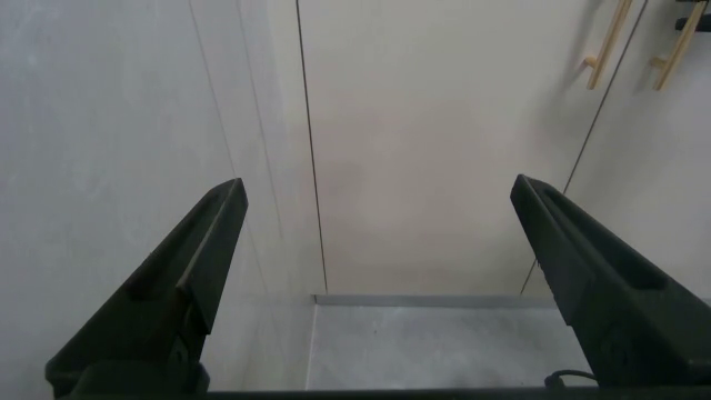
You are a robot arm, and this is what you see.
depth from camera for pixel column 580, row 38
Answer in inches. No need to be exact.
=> 17 in
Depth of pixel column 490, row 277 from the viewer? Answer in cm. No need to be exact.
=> 75 cm
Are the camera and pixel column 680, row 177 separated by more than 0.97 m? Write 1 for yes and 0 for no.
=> 0
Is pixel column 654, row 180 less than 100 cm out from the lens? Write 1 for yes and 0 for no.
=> 1
